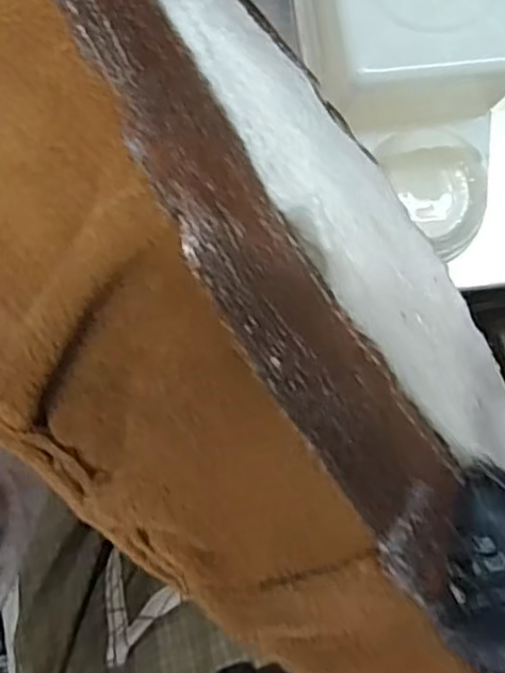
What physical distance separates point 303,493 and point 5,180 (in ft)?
0.171

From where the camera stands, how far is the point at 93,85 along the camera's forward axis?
84mm

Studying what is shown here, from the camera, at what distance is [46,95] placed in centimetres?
8.4

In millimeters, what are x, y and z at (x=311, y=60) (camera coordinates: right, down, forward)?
(36, -168, 395)

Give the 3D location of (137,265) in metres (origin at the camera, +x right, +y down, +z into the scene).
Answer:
(-0.013, -0.009, 0.081)

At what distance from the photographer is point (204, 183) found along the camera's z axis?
85mm

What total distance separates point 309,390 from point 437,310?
5.7 cm

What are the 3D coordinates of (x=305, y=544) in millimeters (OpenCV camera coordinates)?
(6, 23, 91)

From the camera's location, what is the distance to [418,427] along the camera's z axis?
10.2cm

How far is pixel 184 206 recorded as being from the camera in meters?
0.081

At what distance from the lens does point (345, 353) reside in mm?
95

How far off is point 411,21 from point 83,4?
25.8 centimetres

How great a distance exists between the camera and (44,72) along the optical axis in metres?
0.084

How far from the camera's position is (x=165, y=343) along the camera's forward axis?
0.083 meters

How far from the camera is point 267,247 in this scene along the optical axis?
9.0cm

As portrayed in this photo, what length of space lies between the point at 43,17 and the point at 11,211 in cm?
2.7
